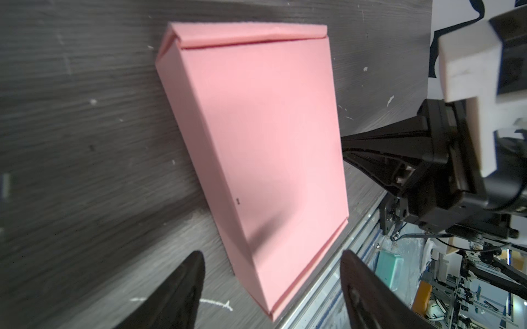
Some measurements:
lens-to-pink paper box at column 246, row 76 distance: 8.9 centimetres
vertical TCP jog to the pink paper box in wrist frame: 8.0 centimetres up
side offset from the jaws to the pink paper box: 1.0 centimetres to the left
